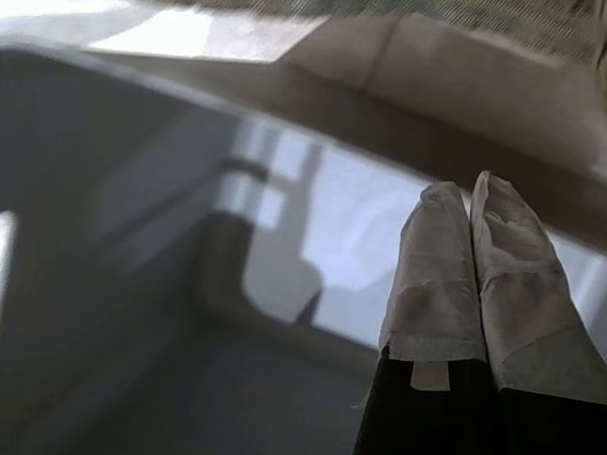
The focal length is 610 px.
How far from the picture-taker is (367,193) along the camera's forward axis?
524 millimetres

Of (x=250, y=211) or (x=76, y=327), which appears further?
(x=250, y=211)

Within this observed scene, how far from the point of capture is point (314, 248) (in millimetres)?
553

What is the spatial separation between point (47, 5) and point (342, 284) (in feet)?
1.14

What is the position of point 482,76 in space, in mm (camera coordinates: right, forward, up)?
(145, 475, 123)

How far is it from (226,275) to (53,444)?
8.36 inches

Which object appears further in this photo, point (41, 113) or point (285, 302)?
point (285, 302)

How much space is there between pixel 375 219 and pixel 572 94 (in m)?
0.20

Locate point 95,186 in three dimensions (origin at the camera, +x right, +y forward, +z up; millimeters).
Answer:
(-111, 359, 23)

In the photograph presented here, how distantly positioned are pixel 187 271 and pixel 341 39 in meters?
0.23

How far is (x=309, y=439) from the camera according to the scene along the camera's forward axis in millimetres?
458

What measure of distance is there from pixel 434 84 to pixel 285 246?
0.20 metres

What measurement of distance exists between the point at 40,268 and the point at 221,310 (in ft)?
0.79

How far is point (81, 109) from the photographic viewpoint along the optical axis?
1.041ft

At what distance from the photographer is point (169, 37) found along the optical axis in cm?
53.6

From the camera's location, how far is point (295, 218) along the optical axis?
1.804ft

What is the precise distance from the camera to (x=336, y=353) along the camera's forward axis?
1.834 ft

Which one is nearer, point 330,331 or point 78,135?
point 78,135

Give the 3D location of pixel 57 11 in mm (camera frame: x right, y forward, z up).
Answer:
(-203, 559, 183)

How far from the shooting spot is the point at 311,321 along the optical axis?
570 millimetres

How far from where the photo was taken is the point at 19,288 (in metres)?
0.33
